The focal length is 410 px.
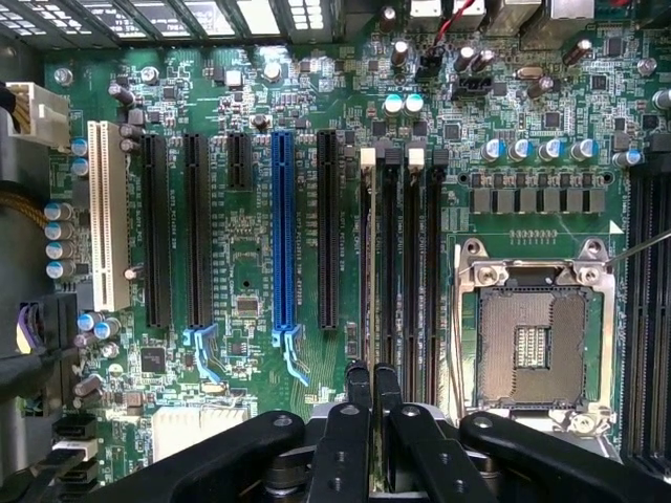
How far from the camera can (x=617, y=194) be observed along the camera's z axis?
189mm

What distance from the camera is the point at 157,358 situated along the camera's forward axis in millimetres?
201

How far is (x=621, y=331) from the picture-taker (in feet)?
0.632

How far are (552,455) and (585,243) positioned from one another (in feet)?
0.436

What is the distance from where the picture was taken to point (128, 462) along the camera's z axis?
0.205 metres

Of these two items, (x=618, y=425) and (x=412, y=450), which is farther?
(x=618, y=425)

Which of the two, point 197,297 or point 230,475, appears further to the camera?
point 197,297

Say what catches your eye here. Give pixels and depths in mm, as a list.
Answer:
- ram (369, 262): 192 mm
- green motherboard (252, 262): 197 mm
- empty processor socket (533, 335): 193 mm

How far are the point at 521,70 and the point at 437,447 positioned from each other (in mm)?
171

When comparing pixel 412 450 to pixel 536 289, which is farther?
pixel 536 289

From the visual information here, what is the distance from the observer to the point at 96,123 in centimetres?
18.1

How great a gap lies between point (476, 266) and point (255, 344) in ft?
0.363

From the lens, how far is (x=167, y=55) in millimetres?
193

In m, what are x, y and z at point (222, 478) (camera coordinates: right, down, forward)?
(-0.024, 0.047, 0.086)

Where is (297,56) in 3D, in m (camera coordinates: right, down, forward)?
(-0.018, -0.093, 0.191)

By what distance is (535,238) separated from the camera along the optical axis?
19.1 cm

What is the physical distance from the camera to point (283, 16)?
0.548 ft

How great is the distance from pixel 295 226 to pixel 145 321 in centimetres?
8.7
